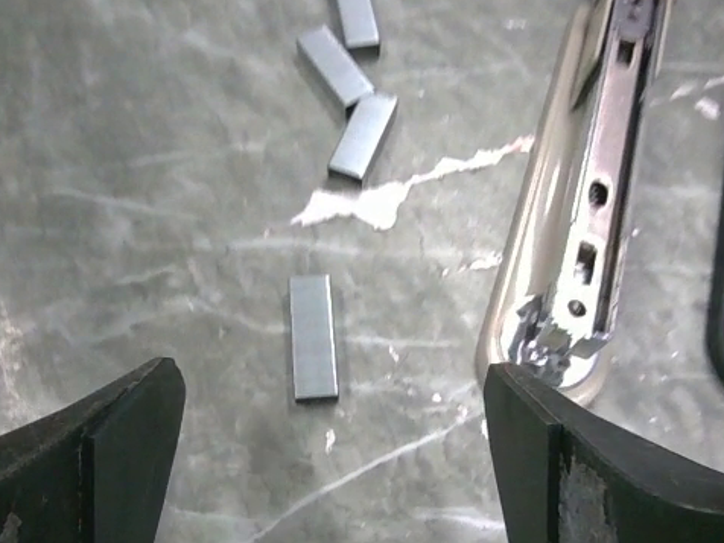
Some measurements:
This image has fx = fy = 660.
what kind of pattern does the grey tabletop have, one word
Marbled
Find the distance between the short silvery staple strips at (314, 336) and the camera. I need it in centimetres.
19.3
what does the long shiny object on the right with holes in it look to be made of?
Shiny metal
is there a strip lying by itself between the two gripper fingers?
Yes, one silvery strip lies on its own there.
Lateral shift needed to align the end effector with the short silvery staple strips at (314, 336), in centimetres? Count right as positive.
-0.7
